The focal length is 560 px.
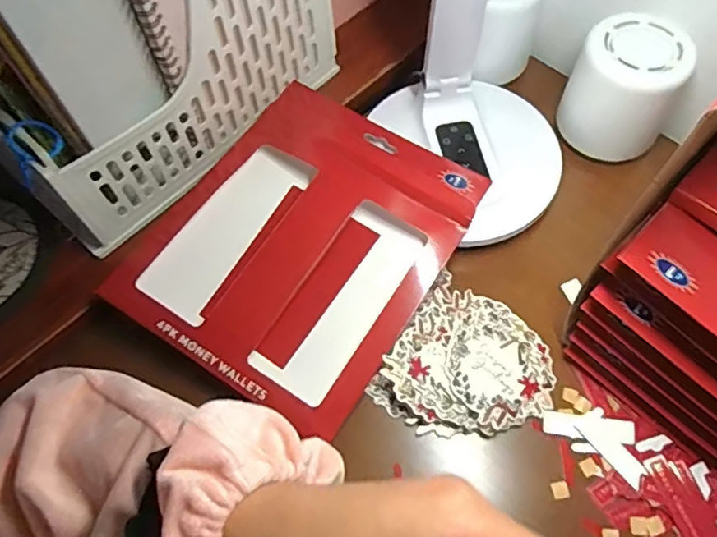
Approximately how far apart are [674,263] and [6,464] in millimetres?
343

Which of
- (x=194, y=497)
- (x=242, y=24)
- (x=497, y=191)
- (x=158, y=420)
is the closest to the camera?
(x=194, y=497)

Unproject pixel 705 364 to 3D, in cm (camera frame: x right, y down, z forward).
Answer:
(20.2, 5.6, 31.8)

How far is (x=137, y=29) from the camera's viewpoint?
35.6 centimetres

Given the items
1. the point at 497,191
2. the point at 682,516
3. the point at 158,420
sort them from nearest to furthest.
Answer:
the point at 158,420 < the point at 682,516 < the point at 497,191

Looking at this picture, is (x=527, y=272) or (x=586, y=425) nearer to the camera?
(x=586, y=425)

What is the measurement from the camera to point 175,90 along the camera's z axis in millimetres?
392

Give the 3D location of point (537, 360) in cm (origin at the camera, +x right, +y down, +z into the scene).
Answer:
(12.8, 6.6, 39.7)

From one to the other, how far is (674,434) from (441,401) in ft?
0.52

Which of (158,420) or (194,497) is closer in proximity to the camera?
(194,497)

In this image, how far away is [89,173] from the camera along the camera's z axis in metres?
0.38

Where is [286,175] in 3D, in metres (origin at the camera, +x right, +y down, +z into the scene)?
(-0.056, -0.073, 0.443)

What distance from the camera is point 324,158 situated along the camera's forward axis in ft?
1.46

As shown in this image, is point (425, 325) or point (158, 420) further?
point (425, 325)

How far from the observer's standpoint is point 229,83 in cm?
42.3

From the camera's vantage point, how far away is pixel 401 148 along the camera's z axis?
45.7 cm

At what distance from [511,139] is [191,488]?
36.5 centimetres

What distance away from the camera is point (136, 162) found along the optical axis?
406 millimetres

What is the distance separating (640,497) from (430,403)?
146 millimetres

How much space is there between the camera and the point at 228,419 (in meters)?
0.23

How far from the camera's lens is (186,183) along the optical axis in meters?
0.46

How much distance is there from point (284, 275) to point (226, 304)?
0.04m

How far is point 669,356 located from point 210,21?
359 mm
